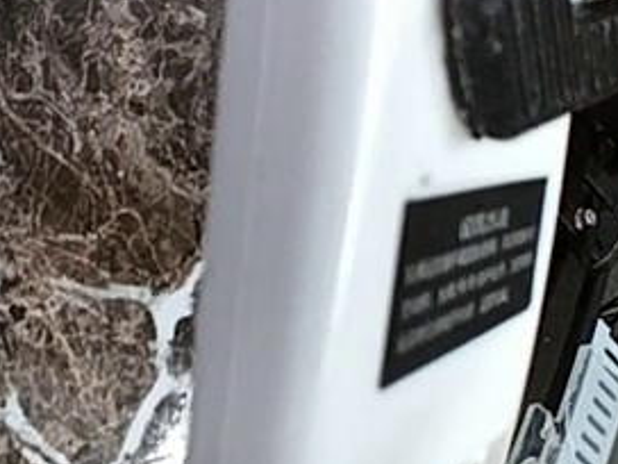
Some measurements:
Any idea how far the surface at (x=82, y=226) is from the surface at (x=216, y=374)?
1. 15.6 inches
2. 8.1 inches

2.

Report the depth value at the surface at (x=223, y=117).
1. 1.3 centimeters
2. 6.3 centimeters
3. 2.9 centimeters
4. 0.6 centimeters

2.

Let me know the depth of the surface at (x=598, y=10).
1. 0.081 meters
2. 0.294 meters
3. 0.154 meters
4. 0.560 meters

1.

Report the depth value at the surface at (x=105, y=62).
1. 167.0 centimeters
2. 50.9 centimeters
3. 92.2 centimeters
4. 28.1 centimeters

4.

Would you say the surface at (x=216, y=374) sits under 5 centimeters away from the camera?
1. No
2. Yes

1.

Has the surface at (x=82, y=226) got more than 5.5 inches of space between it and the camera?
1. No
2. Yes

2.

